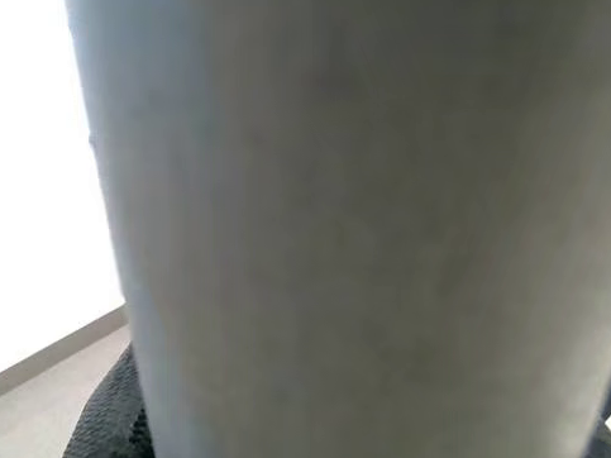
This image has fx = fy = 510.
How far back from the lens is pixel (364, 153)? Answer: Approx. 50 mm
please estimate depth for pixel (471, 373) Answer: Approx. 59 mm
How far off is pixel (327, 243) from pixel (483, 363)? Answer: Approx. 23 mm
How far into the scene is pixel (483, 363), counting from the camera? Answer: Approx. 59 mm
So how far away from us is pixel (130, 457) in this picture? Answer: Approx. 65 mm
